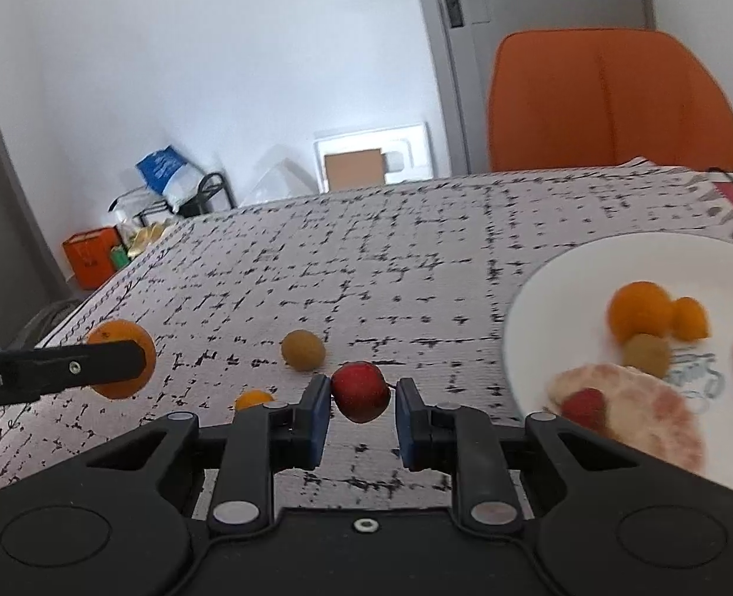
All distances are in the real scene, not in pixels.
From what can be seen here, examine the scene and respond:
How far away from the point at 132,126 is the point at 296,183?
0.981 metres

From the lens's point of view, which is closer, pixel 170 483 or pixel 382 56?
pixel 170 483

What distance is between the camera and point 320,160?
1.749 metres

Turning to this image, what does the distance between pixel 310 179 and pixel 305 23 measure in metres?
0.673

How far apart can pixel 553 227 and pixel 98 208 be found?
8.352ft

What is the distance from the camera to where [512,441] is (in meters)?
0.086

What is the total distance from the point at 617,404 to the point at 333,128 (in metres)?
1.722

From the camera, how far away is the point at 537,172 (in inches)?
18.09

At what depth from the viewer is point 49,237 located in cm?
227.4

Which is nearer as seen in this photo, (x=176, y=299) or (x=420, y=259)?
(x=420, y=259)

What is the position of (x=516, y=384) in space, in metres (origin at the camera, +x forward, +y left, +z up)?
(0.178, -0.064, -0.037)

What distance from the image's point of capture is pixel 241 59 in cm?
158.9

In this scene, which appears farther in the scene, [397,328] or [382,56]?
[382,56]

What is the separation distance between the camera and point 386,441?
0.703ft

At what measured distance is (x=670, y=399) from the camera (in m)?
0.159

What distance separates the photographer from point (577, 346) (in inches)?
8.67

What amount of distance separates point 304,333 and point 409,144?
1526mm

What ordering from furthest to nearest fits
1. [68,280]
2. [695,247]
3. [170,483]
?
[68,280] > [695,247] > [170,483]

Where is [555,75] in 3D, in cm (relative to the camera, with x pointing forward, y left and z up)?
(60.5, -31.0, 36.2)

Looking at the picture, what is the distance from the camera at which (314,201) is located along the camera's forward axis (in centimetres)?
52.3

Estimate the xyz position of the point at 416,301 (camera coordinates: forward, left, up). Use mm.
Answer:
(305, -35, -2)

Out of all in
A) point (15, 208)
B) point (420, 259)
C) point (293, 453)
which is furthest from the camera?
point (15, 208)

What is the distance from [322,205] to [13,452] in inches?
16.38
